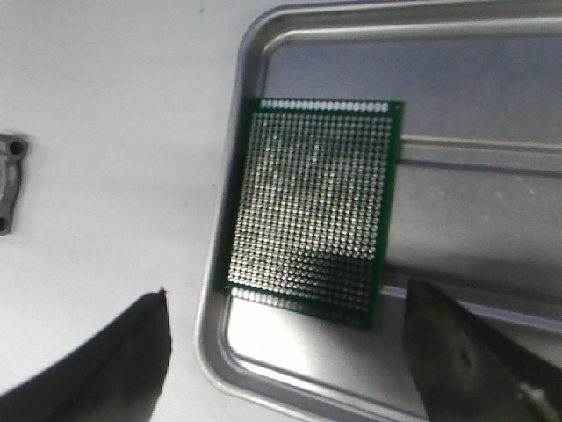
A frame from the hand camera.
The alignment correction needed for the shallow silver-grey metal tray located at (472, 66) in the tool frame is 6.2 cm right and 6.2 cm up.
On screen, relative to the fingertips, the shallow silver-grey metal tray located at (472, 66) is higher.
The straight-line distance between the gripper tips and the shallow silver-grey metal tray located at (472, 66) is 10.4 cm.
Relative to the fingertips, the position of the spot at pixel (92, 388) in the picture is lower.
